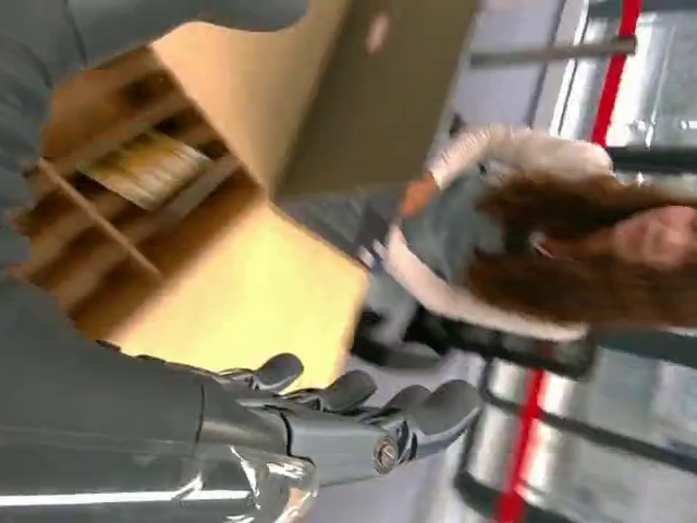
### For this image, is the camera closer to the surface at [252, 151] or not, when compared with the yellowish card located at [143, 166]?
No

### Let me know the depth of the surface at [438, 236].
Approx. 38.5 inches

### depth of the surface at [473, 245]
Approx. 37.0 inches

